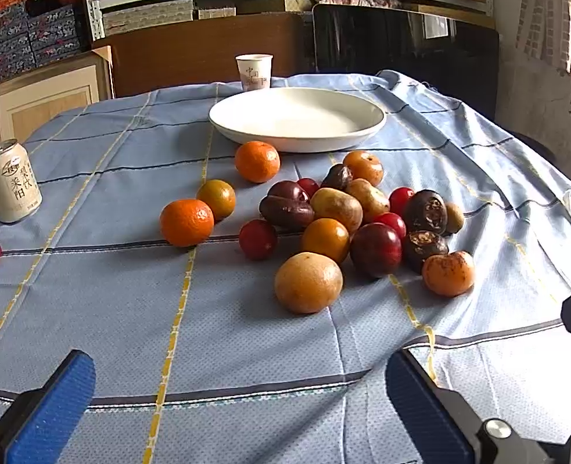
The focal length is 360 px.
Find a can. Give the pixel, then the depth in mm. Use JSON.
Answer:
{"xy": [10, 183], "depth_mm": 317}

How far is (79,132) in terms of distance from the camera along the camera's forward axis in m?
0.57

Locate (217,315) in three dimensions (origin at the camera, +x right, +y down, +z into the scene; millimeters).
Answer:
(-46, 56, 235)

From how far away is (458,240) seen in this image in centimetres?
31.2

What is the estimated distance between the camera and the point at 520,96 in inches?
56.33

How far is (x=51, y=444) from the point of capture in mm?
64

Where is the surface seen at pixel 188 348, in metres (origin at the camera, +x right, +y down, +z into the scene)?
(-0.059, 0.072, 0.208)

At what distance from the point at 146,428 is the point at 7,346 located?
147 mm

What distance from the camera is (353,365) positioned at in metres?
0.19

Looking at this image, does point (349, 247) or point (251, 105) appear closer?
point (349, 247)

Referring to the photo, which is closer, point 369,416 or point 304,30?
point 369,416

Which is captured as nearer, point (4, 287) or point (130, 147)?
point (4, 287)

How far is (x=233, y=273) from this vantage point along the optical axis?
27.5cm

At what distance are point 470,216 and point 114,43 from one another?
4.983 ft

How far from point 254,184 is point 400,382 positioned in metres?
0.31

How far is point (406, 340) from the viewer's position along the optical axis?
207mm

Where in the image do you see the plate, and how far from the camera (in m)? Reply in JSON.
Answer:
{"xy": [297, 119], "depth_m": 0.558}

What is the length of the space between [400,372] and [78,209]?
380 mm

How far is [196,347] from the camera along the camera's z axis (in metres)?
0.21
